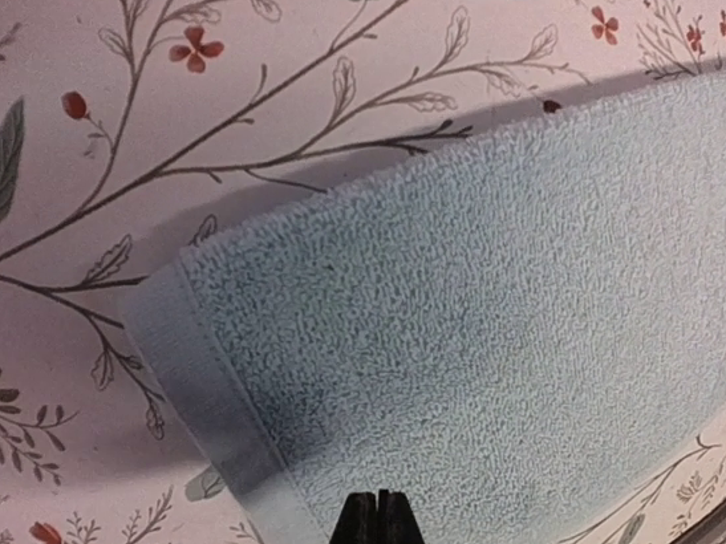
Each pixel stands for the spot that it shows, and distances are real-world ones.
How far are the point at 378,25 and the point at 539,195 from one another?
0.216ft

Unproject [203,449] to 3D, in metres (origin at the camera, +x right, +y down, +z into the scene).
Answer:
(-0.044, 0.048, 0.112)

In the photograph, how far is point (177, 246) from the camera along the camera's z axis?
103 mm

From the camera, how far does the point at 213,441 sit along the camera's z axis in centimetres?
11.1

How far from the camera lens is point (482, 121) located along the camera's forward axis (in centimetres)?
11.7

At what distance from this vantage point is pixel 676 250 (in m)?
0.143

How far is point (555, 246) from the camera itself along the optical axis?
0.128 meters

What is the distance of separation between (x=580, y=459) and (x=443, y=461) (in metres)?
0.063

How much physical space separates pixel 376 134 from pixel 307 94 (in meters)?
0.020

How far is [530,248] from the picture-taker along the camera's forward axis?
4.94 inches

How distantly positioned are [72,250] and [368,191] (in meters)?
0.076

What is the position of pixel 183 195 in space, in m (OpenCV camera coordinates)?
(-0.043, -0.018, 0.101)

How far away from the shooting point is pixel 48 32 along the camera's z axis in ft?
0.277

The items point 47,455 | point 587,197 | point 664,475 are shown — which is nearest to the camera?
point 47,455

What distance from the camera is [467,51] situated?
0.370 feet

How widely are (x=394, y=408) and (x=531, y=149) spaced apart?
3.29 inches

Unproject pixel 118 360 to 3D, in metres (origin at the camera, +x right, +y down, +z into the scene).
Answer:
(-0.063, 0.022, 0.103)

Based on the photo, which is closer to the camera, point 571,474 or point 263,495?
point 263,495

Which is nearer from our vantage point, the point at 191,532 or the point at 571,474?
the point at 191,532

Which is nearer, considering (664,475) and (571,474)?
(571,474)

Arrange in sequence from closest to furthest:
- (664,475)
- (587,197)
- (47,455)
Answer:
(47,455) → (587,197) → (664,475)

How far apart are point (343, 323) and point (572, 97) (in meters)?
0.098

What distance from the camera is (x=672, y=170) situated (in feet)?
0.446
